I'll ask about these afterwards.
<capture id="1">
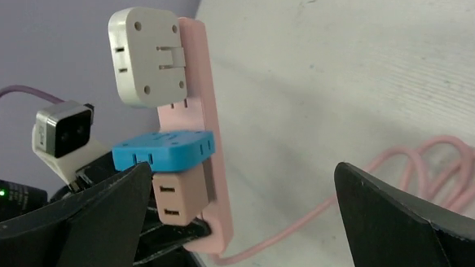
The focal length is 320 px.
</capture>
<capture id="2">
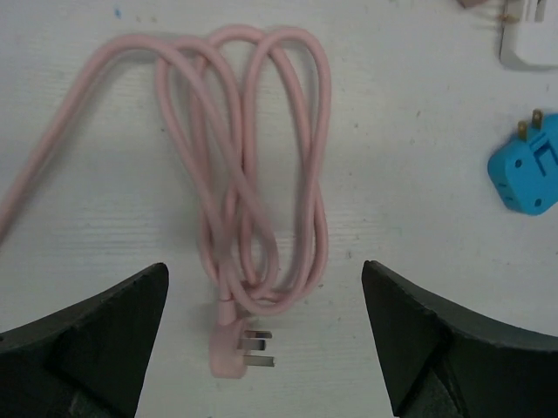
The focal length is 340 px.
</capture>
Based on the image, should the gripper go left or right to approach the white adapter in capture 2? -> Right.
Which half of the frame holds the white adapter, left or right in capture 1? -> Left.
